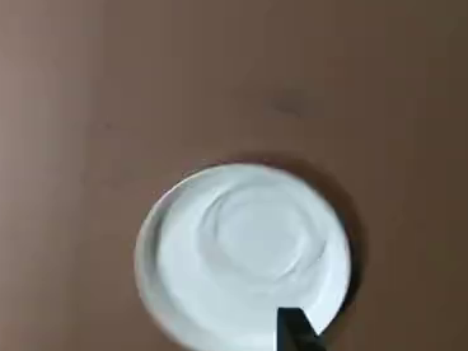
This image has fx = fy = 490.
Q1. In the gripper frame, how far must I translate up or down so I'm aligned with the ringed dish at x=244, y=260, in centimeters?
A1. 8.7cm down

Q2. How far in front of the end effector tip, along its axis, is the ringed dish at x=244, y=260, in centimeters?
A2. 28.4cm

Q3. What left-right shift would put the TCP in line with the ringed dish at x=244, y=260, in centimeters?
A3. 8.2cm to the right

